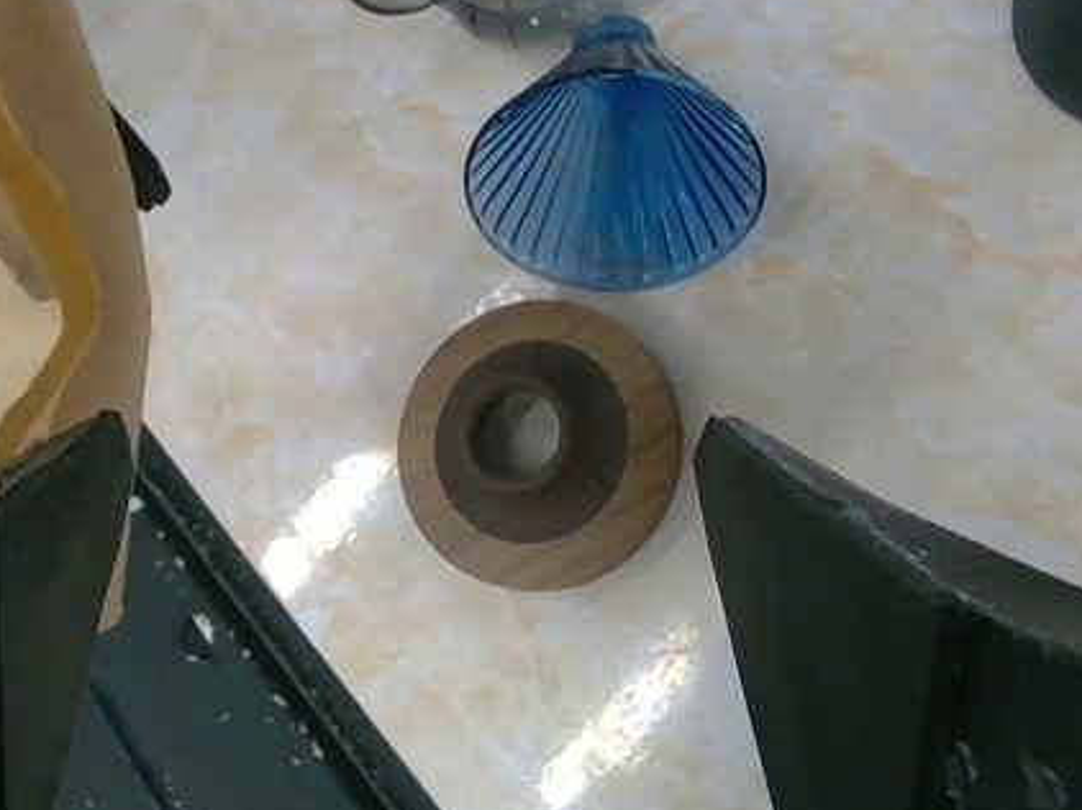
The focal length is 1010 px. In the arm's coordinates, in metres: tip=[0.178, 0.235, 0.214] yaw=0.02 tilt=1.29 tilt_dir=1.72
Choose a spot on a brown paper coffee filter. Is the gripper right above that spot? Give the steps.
Brown paper coffee filter: at (55, 275)
Spot straight below the gripper: (678, 584)
Offset right in the image ≈ -0.033 m
Offset up in the image ≈ 0.016 m
Image right, in the arm's axes = (cos(yaw), sin(yaw)) = (cos(0.02), sin(0.02)) = (1.000, 0.020)
Image up, in the arm's axes = (-sin(yaw), cos(yaw)) = (-0.020, 1.000)
Move = offset right × image right + offset up × image up = -0.033 × (1.000, 0.020) + 0.016 × (-0.020, 1.000) = (-0.033, 0.015) m
Goal = tip + move = (0.178, 0.235) + (-0.033, 0.015) = (0.145, 0.250) m
Length of the move = √((-0.033)² + 0.015²) = 0.036 m
Lined up (within 0.02 m)? 0.036 ≥ 0.02, so no
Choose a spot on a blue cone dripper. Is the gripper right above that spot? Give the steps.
Blue cone dripper: at (619, 178)
Spot straight below the gripper: (678, 584)
Offset right in the image ≈ -0.002 m
Offset up in the image ≈ 0.132 m
Image right, in the arm's axes = (cos(yaw), sin(yaw)) = (cos(0.02), sin(0.02)) = (1.000, 0.020)
Image up, in the arm's axes = (-sin(yaw), cos(yaw)) = (-0.020, 1.000)
Move = offset right × image right + offset up × image up = -0.002 × (1.000, 0.020) + 0.132 × (-0.020, 1.000) = (-0.005, 0.132) m
Goal = tip + move = (0.178, 0.235) + (-0.005, 0.132) = (0.173, 0.367) m
Length of the move = √((-0.005)² + 0.132²) = 0.132 m
Lined up (within 0.02 m)? 0.132 ≥ 0.02, so no
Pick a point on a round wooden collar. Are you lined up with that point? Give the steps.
Round wooden collar: at (567, 524)
Spot straight below the gripper: (678, 584)
Offset right in the image ≈ -0.032 m
Offset up in the image ≈ 0.020 m
Image right, in the arm's axes = (cos(yaw), sin(yaw)) = (cos(0.02), sin(0.02)) = (1.000, 0.020)
Image up, in the arm's axes = (-sin(yaw), cos(yaw)) = (-0.020, 1.000)
Move = offset right × image right + offset up × image up = -0.032 × (1.000, 0.020) + 0.020 × (-0.020, 1.000) = (-0.032, 0.019) m
Goal = tip + move = (0.178, 0.235) + (-0.032, 0.019) = (0.146, 0.254) m
Length of the move = √((-0.032)² + 0.019²) = 0.037 m
Lined up (within 0.02 m)? 0.037 ≥ 0.02, so no
